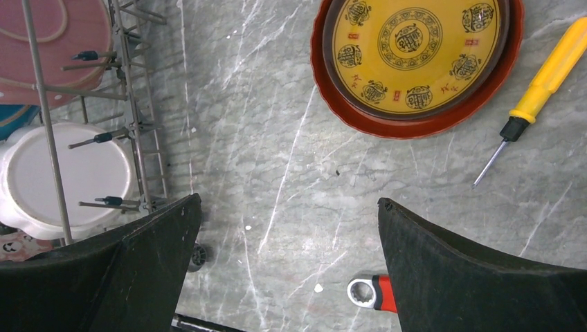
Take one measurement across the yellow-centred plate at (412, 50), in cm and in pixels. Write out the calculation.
Real size ≈ 14.5 cm
Edges: (324, 59), (498, 59)
Size in pixels = 498 - 324 = 174 px
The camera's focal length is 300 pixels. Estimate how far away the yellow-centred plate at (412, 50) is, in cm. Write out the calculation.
Depth = focal length * real size / size in pixels = 300 * 14.5 / 174 = 25.0 cm
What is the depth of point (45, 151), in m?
0.303
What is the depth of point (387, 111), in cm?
27.4
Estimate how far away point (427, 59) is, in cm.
26.5
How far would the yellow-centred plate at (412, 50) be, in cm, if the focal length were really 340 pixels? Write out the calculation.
Depth = focal length * real size / size in pixels = 340 * 14.5 / 174 = 28.3 cm
